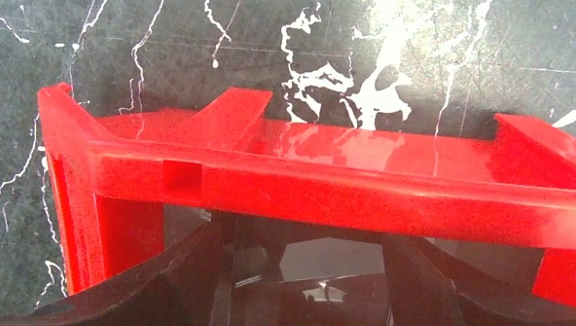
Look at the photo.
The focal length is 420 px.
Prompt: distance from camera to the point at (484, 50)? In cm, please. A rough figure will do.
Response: About 14 cm.

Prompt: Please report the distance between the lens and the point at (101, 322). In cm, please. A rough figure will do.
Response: About 6 cm from the camera.

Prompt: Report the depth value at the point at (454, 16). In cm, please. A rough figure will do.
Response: The depth is 13 cm.

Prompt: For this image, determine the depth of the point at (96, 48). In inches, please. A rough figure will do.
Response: Close to 6 in.

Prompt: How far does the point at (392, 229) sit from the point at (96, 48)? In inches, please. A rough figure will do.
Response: Roughly 5 in.

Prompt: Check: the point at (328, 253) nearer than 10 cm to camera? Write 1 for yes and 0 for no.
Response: 0

